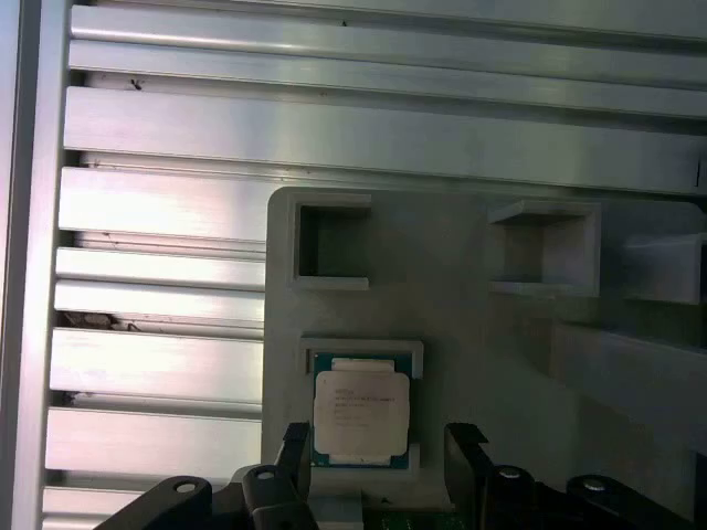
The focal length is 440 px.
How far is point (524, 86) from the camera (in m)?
0.219
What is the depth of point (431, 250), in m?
0.211
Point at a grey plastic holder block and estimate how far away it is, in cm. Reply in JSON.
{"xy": [325, 220], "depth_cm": 20.9}
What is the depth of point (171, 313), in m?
0.216
